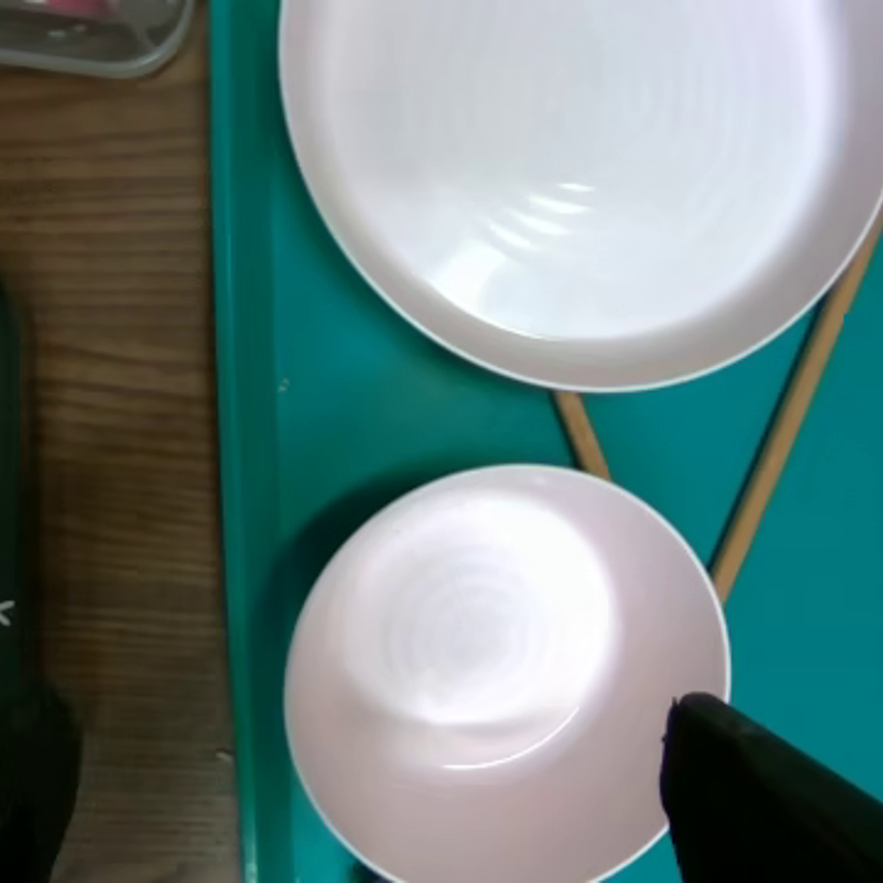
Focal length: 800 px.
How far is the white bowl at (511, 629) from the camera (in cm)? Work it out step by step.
True size ≈ 12.7 cm
Edge pixels: (288, 674), (729, 674)
Apparent size = 729 − 288 = 441 px
Depth = focal length × true size ÷ apparent size = 800 × 12.7 ÷ 441 = 23.0 cm
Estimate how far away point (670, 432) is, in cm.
25.5
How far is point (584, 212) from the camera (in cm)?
24.3
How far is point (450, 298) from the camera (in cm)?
23.6
